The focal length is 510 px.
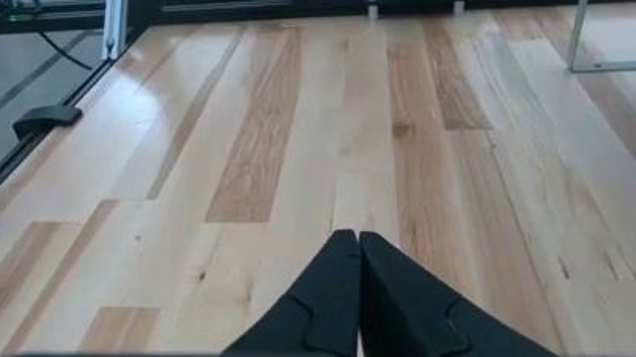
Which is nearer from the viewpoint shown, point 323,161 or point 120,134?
point 323,161

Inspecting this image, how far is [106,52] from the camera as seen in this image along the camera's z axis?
61.1cm

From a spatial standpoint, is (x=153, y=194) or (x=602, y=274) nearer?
(x=602, y=274)

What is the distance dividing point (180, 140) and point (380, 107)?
18.1 centimetres

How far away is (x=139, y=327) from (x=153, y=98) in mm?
288

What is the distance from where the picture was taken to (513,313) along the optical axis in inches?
10.91

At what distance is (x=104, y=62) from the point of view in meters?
0.601

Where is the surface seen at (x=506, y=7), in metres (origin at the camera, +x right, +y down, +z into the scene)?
(0.239, -0.219, 0.647)

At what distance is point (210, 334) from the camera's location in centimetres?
28.0

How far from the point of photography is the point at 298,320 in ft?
0.219

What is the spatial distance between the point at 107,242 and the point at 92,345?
0.271ft

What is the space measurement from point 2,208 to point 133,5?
1.226 feet

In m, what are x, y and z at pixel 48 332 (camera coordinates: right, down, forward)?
(-0.153, 0.088, 0.289)

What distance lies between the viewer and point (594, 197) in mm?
348

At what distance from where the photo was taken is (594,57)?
515mm

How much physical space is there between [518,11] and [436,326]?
2.145ft

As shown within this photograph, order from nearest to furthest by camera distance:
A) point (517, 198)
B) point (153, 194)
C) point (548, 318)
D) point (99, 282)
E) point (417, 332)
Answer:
point (417, 332) → point (548, 318) → point (99, 282) → point (517, 198) → point (153, 194)

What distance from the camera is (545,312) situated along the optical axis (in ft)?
0.908

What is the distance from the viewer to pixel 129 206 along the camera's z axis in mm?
374

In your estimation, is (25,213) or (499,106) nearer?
(25,213)

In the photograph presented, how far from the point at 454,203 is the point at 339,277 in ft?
0.939

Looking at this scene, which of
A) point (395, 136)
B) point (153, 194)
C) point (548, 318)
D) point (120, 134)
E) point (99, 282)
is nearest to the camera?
point (548, 318)

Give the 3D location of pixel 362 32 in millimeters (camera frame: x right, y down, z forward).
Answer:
(54, -177, 614)
